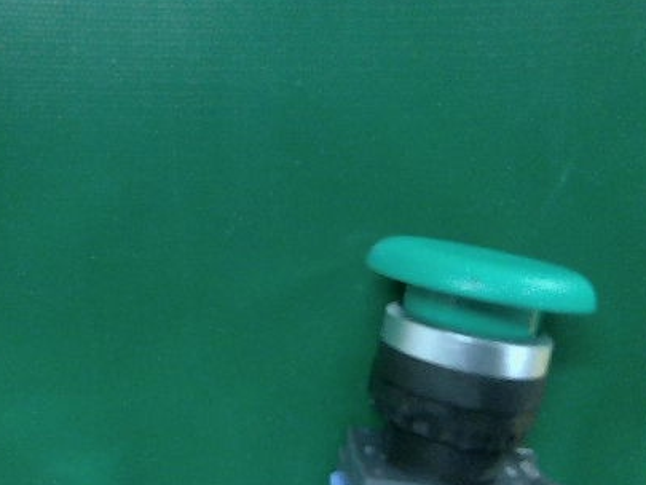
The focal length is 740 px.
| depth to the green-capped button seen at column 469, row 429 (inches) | 4.8 |
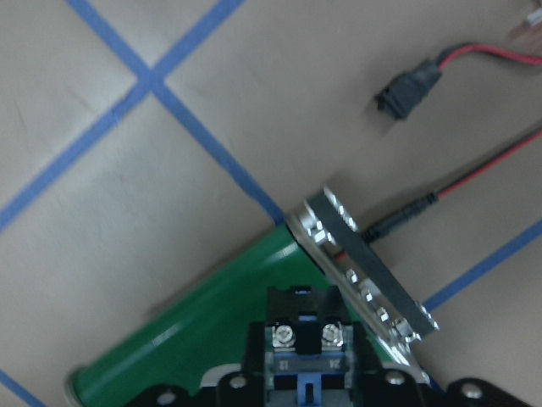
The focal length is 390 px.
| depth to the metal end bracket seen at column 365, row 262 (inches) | 8.0 |
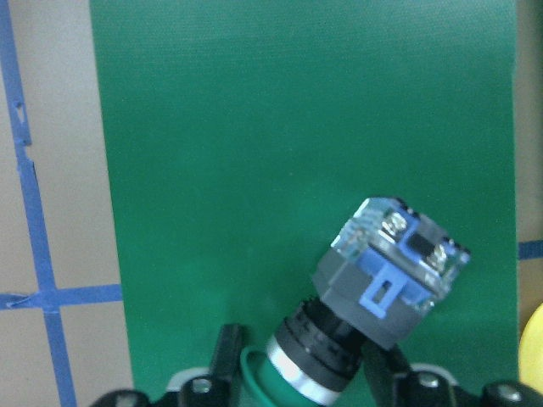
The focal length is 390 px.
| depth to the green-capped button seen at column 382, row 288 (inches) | 4.7 |
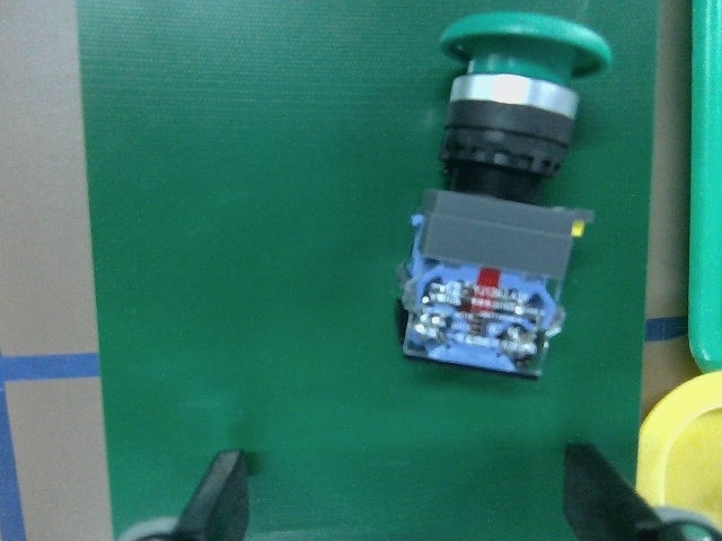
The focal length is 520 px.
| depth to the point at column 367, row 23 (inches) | 5.3 |
